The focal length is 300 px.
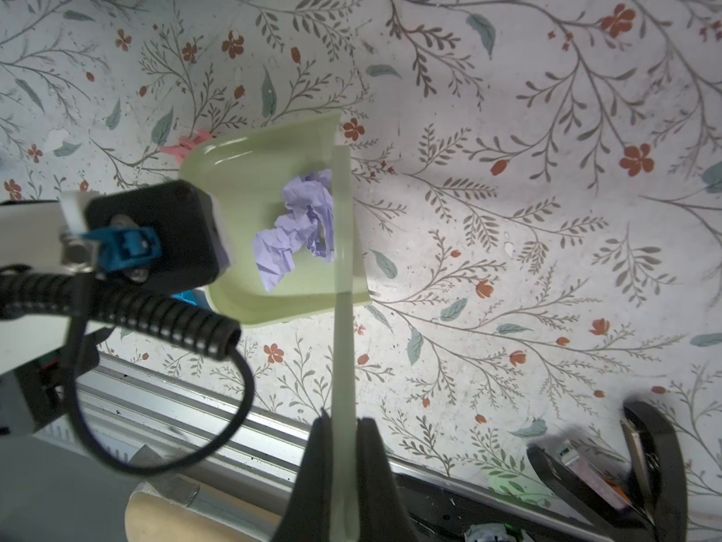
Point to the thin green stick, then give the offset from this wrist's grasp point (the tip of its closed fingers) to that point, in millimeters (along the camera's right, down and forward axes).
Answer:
(344, 357), offset (0, -21, 8)

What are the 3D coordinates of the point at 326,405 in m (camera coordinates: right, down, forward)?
(-0.032, 0.112, 0.272)

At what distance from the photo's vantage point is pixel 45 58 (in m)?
0.235

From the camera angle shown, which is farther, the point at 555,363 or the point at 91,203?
the point at 555,363

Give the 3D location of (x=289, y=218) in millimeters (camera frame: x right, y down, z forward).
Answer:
(-48, -33, 198)

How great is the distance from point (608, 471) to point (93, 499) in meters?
0.531

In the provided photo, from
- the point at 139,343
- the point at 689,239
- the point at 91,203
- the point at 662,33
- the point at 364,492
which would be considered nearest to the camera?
the point at 364,492

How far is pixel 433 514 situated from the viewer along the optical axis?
0.281 m

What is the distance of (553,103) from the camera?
194 mm

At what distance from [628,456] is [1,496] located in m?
0.701

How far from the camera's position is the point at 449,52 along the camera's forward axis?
0.641 feet

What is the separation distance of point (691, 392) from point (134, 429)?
1.585 feet

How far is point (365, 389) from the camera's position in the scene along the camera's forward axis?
0.858 feet

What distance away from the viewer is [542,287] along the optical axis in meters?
0.221

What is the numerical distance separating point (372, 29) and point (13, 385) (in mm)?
251

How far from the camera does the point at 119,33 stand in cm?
22.2

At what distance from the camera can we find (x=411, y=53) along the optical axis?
0.651 ft

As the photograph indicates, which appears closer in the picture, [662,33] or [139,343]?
[662,33]
